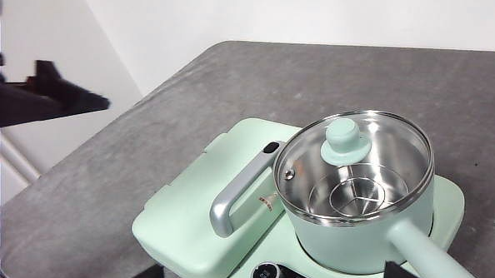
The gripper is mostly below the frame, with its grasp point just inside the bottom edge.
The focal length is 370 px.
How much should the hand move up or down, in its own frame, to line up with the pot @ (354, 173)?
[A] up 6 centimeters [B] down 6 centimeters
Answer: B
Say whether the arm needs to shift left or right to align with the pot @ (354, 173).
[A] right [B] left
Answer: A
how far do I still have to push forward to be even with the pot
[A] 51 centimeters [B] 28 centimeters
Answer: B
